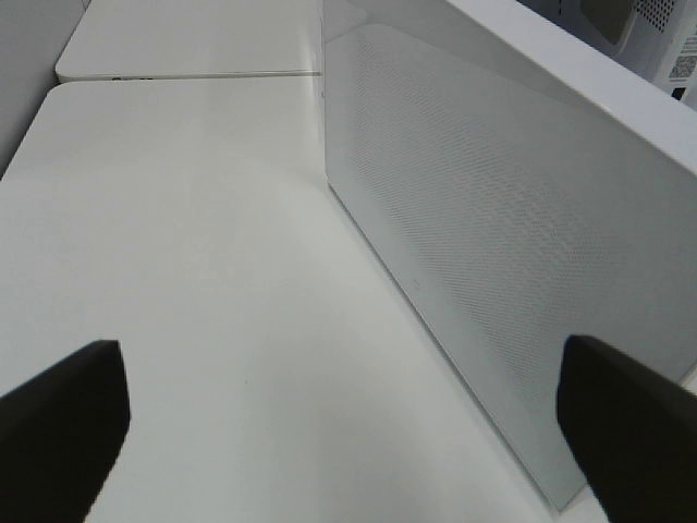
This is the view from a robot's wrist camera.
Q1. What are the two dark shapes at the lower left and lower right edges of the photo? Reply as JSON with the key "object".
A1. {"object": "gripper fingers"}

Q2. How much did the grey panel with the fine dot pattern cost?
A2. Can't tell from the photo

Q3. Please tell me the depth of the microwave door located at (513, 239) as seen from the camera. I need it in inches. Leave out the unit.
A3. 10.7

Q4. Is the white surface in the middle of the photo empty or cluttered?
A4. Empty

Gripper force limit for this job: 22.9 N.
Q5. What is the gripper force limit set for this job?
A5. The gripper force limit is 22.9 N.

